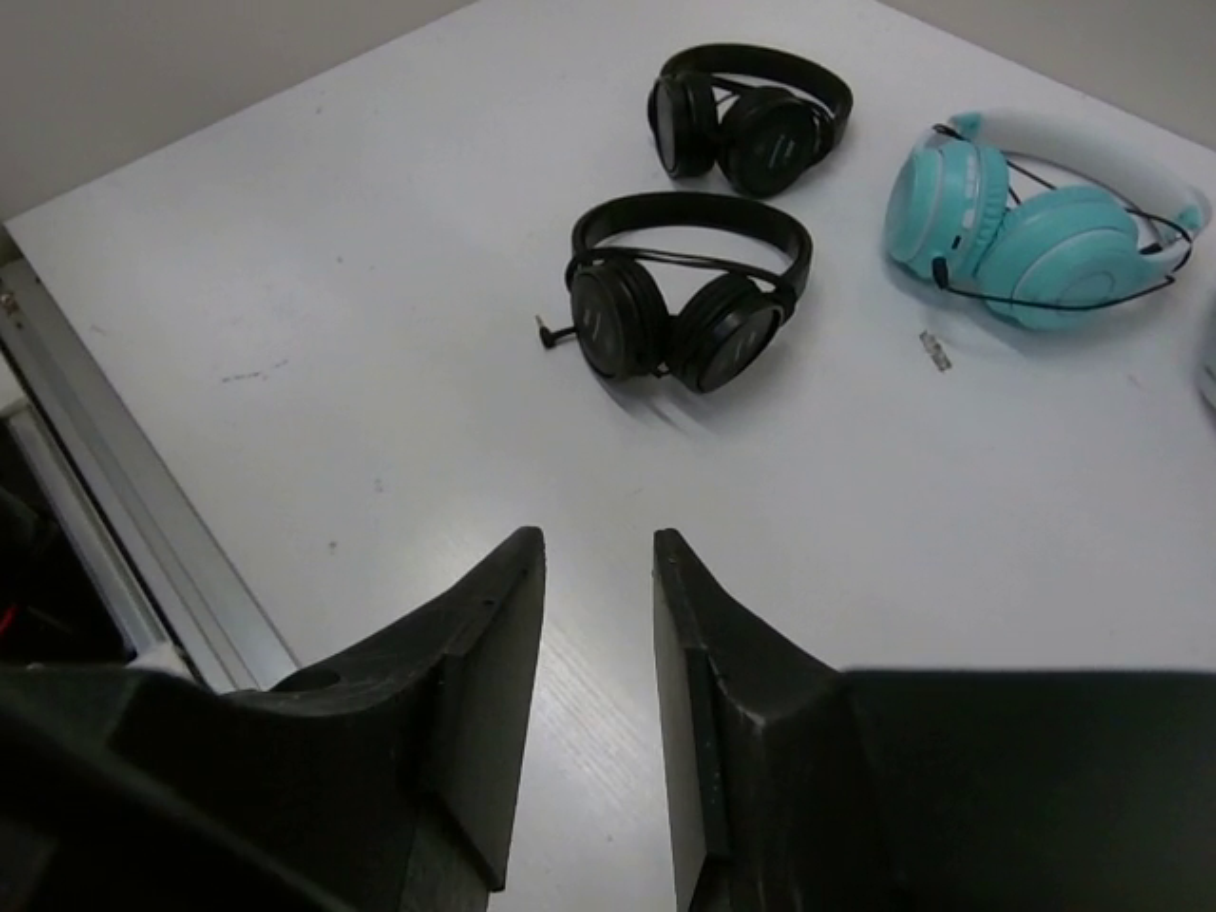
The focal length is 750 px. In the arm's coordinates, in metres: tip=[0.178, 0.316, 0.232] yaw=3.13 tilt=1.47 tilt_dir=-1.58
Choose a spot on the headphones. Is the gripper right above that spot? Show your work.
Headphones: pixel (774, 133)
Where the gripper would land: (642, 771)
Error right in the picture ≈ 0.093 m
Error up in the picture ≈ 0.386 m
Picture right, in the arm's axes = (cos(yaw), sin(yaw)) = (cos(3.13), sin(3.13)) = (-1.000, 0.012)
Picture up, in the arm's axes = (-sin(yaw), cos(yaw)) = (-0.012, -1.000)
Move = error right × picture right + error up × picture up = 0.093 × (-1.000, 0.012) + 0.386 × (-0.012, -1.000) = (-0.098, -0.385) m
Goal = tip + move = (0.178, 0.316) + (-0.098, -0.385) = (0.080, -0.069) m
Length of the move = √((-0.098)² + (-0.385)²) = 0.397 m
Lined up (within 0.02 m)? 0.397 ≥ 0.02, so no
